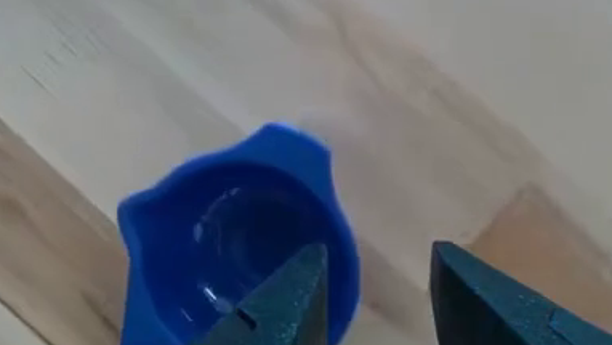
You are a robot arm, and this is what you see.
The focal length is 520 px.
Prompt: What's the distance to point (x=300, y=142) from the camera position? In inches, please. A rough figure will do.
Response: ~4 in.

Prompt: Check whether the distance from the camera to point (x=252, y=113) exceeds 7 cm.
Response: Yes.

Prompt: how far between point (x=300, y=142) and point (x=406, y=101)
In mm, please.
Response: ~34 mm.

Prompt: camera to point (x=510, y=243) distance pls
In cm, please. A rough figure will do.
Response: ~13 cm.

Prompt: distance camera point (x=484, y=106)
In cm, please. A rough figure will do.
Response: ~13 cm.

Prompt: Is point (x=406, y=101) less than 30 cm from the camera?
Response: Yes.

